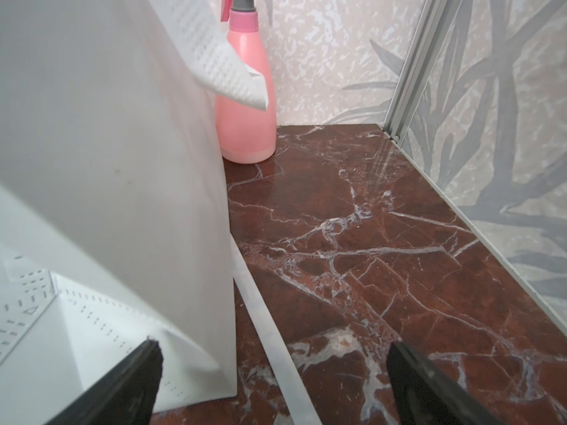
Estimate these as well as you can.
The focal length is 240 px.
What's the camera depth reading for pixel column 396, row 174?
It's 33.3 centimeters away.
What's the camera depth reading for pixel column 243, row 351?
It's 16.7 centimeters away.
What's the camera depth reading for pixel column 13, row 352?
It's 10.6 centimeters away.
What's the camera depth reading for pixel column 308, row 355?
It's 16.9 centimeters away.
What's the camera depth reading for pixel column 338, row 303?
It's 19.8 centimeters away.
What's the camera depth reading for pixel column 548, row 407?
It's 16.0 centimeters away.
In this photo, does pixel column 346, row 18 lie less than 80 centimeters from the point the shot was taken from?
Yes.
